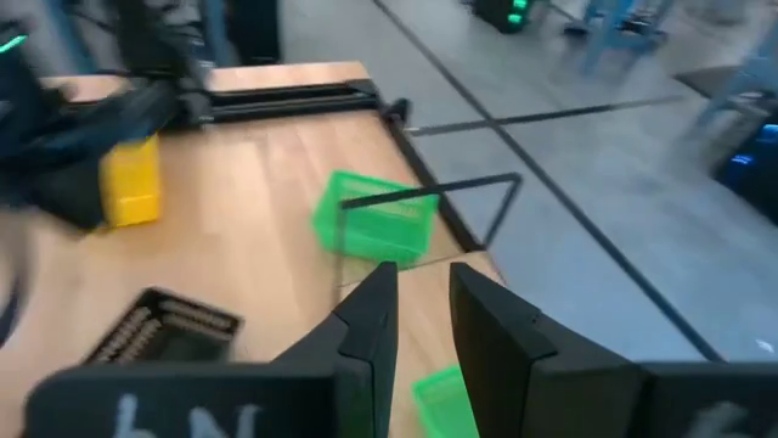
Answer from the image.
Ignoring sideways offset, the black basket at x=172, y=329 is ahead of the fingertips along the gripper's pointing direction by 27 cm.
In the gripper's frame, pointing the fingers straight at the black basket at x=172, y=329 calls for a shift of 25 cm to the left and 21 cm down.
